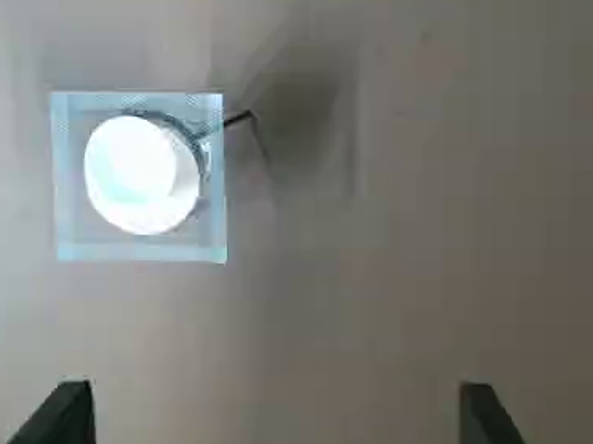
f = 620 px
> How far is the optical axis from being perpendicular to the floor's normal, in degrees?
75°.
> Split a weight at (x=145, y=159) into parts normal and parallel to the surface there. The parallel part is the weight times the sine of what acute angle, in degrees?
22°.
